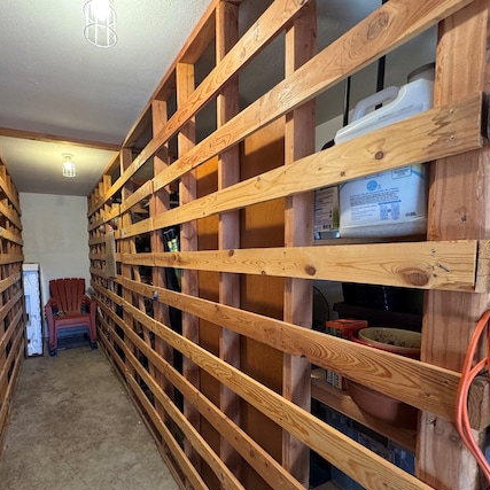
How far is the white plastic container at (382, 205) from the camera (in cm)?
74.5
